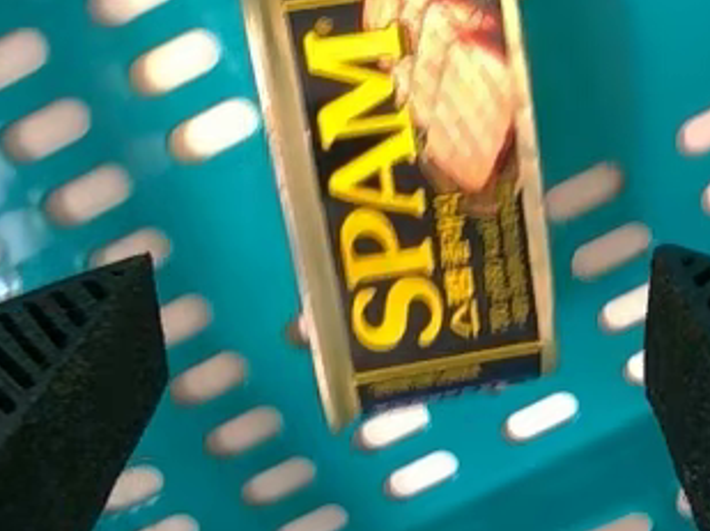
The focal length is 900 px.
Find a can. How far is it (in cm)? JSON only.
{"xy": [389, 56], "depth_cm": 16.4}
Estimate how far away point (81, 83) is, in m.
0.21
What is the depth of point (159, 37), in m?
0.21
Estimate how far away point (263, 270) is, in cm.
22.8
